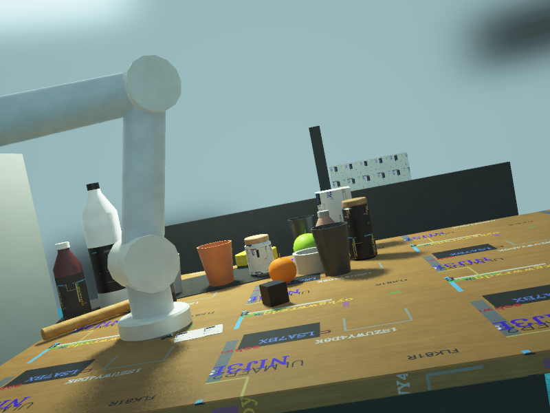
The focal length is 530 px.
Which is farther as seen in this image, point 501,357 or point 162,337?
point 162,337

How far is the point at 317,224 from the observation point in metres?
1.383

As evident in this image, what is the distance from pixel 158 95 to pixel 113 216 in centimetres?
44.1

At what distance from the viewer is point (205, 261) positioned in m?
1.327

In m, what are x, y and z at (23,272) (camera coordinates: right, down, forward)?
(-0.727, 0.191, 1.538)

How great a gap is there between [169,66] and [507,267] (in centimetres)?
73.8

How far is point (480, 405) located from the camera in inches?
74.19

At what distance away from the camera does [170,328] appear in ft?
3.201

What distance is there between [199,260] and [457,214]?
36.35 inches

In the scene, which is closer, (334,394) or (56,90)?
(334,394)

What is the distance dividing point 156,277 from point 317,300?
12.08 inches

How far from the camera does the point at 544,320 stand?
0.699 meters

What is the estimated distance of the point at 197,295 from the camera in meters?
1.279

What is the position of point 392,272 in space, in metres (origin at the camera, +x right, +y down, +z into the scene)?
(0.248, 0.140, 1.125)

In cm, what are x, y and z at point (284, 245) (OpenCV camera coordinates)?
(3.5, 13.8, 189.5)

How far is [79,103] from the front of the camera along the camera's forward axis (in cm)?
93.7

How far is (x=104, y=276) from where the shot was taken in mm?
1308

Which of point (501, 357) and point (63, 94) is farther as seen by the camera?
point (63, 94)

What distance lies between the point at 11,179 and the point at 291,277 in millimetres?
920

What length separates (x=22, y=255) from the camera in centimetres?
155.0

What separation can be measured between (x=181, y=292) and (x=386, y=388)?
2.647 ft
